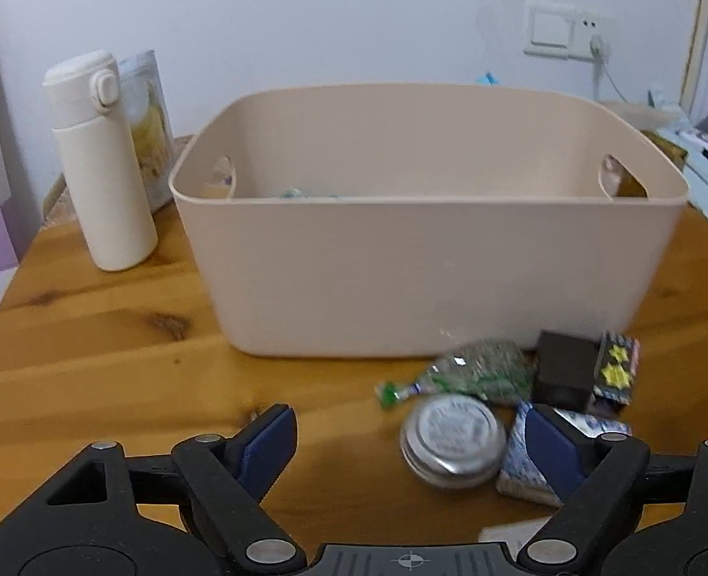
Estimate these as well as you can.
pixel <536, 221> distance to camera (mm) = 204
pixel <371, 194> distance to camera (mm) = 411
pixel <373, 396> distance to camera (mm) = 266
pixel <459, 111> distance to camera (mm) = 367
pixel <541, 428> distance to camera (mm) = 121
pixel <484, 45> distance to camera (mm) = 625
